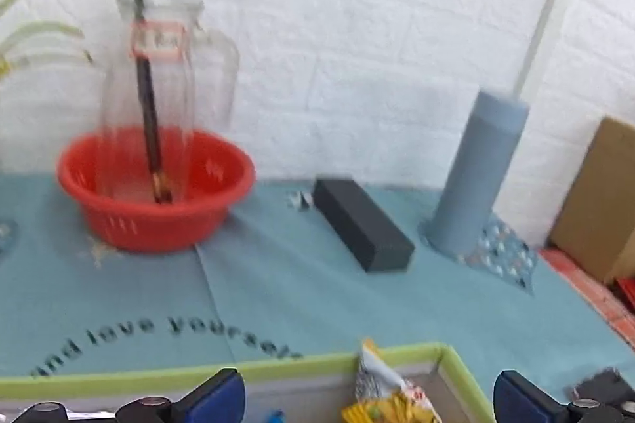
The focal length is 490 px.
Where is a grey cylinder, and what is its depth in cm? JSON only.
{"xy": [489, 142], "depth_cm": 48.3}
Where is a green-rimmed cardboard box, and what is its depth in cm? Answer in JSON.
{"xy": [310, 391], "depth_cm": 24.0}
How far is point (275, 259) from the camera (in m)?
0.450
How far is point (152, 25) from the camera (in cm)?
33.5
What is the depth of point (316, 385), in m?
0.240
